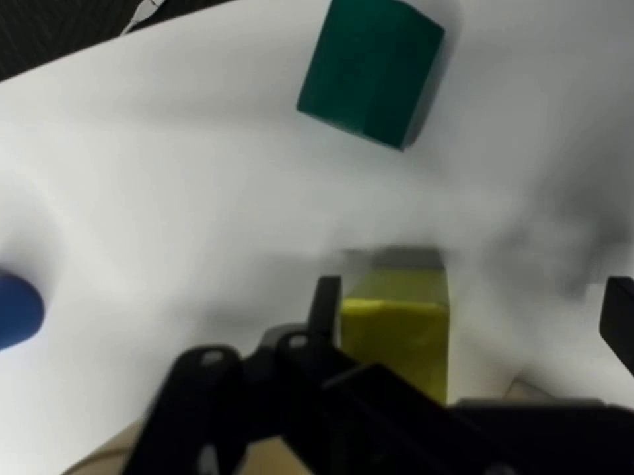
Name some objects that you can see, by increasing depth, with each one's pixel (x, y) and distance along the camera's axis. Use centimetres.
1. yellow block: [397, 319]; 13.5 cm
2. green block: [370, 67]; 15.1 cm

